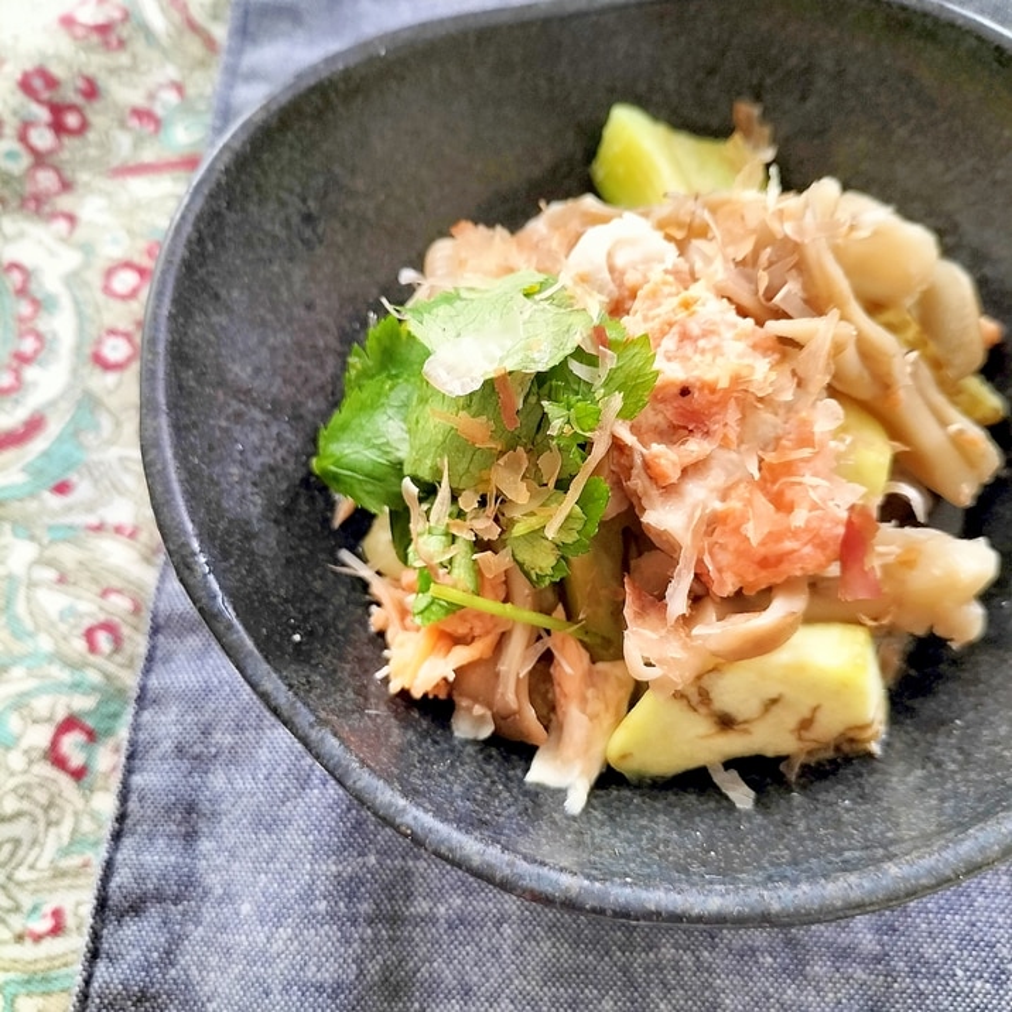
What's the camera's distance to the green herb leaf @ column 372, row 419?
225 millimetres
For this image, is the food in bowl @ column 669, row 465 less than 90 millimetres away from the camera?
no
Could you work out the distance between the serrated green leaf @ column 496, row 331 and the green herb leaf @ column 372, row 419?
26 millimetres
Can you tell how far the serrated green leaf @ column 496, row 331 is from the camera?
209 millimetres
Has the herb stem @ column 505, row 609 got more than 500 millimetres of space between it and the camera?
no
